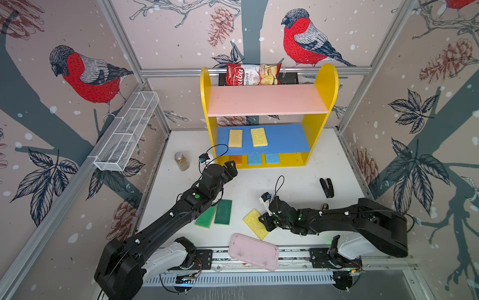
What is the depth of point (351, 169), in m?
1.029
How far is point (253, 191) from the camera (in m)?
0.952
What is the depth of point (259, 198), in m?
0.810
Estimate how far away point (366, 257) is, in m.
0.761
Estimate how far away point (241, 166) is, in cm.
102.9
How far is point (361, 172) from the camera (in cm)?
106.6
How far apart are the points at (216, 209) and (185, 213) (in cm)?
36.9
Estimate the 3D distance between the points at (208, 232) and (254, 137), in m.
0.513
